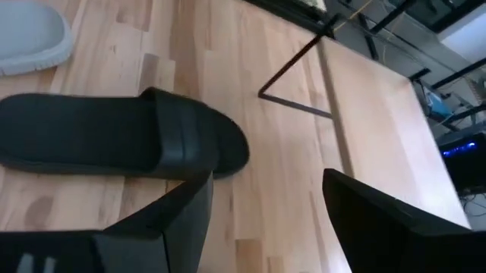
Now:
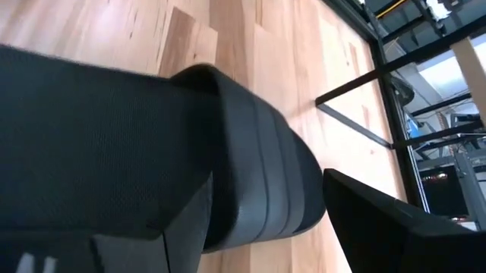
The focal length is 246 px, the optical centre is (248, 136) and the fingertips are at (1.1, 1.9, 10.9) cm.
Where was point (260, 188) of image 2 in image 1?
[179, 152]
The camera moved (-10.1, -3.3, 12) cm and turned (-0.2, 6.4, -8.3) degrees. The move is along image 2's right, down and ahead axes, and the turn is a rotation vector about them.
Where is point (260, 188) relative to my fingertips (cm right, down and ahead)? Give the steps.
Same point in image 1: (179, 152)
Lens distortion: small
With the camera's turn undone = (179, 152) rotated by (0.2, -6.4, 8.3) degrees = (147, 139)
Parallax in x = 147 - 260 = -113 px
Pixels from centre = 147 - 248 = -101 px
Depth = (focal length · move right - pixels from centre · move ahead) / parallax = (246 · (-10.1) - (-101) · 12) / (-113) = (-2484.6 - (-1212)) / (-113) = -1272.6 / (-113) = 11.3 cm
Right of the camera = (x - centre x) · depth / focal length = (260 - 248) · 11.3 / 246 = 0.6 cm
Down from the camera = (y - centre y) · depth / focal length = (188 - 136) · 11.3 / 246 = 2.4 cm
Offset = (right, down, depth) - fingertips = (0.6, 2.4, 11.3) - (1.1, 1.9, 10.9) = (-0.5, 0.5, 0.4) cm
Between the fingers? yes
